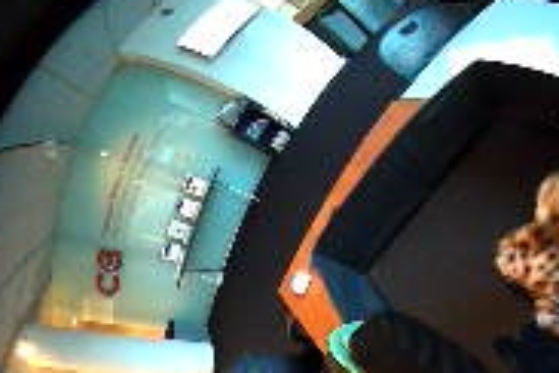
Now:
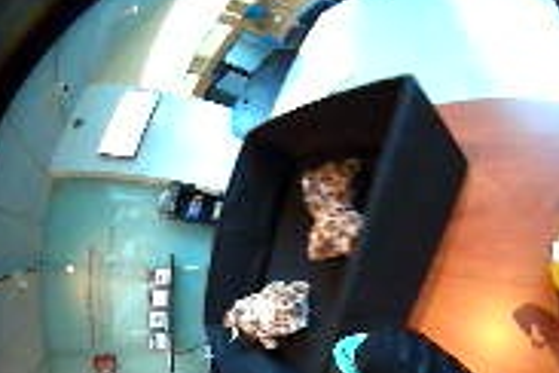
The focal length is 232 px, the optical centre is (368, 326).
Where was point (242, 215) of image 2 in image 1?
[423, 143]
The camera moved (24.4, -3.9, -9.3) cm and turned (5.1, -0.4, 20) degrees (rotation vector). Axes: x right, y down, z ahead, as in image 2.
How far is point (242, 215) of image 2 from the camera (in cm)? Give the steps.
In image 1: (423, 143)
Lens distortion: too large to triangulate
Depth ≈ 40.3 cm
